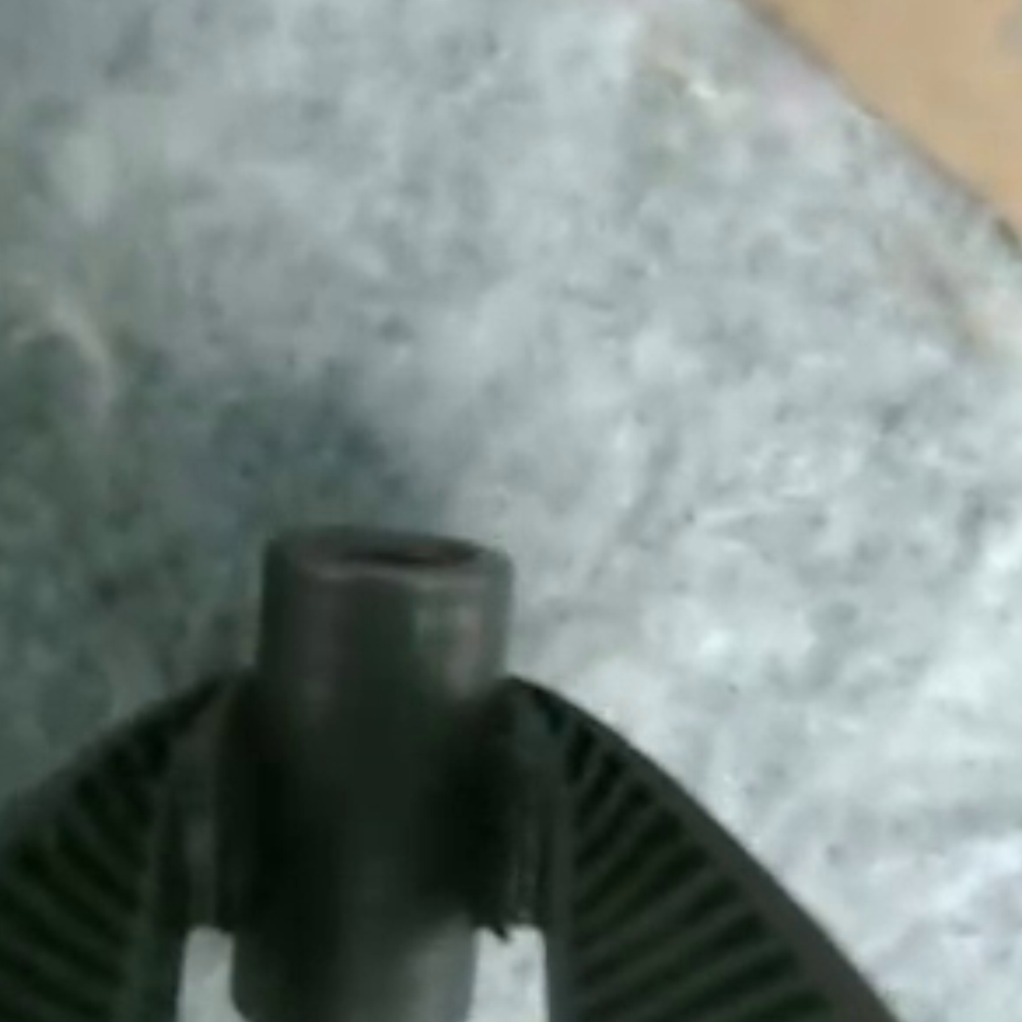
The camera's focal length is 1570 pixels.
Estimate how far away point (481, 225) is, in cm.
13.7
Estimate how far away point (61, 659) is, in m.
0.125
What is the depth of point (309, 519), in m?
0.130
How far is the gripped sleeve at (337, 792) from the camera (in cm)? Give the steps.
True size ~ 2.0 cm
Edge pixels: (218, 792), (509, 792)
Size in the image = 509 - 218 = 291 px
Distance from the camera = focal length * true size / size in the image = 1570 * 2.0 / 291 = 10.8 cm
